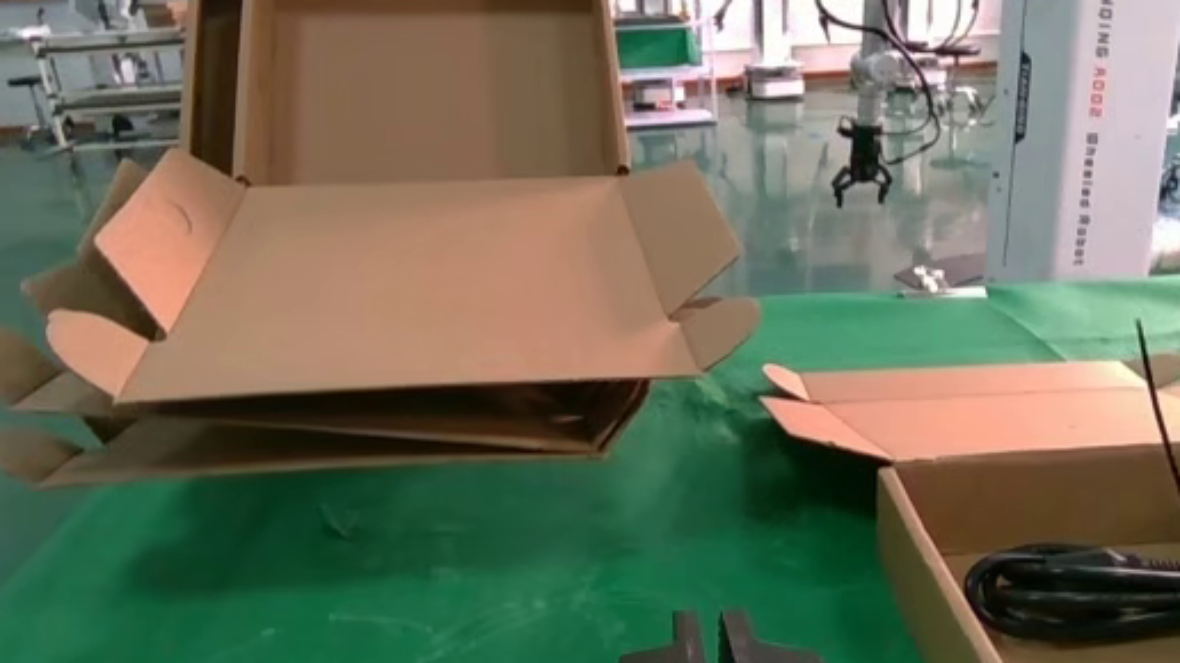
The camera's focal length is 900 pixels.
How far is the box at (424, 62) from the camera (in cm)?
58.6
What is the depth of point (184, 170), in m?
0.48
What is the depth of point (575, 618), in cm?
38.8
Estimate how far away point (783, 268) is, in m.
3.13
